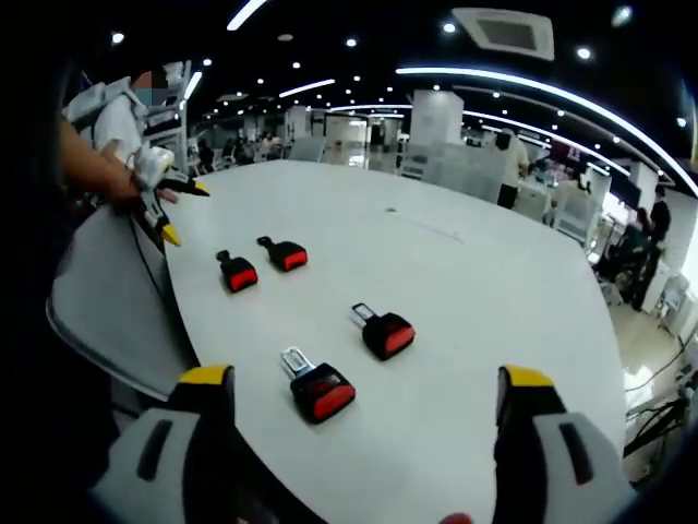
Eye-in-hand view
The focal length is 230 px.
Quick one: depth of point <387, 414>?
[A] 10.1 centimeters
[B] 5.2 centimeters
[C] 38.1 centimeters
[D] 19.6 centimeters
D
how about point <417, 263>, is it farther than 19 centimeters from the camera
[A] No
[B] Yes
B
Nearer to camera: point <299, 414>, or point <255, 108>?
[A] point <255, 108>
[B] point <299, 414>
B
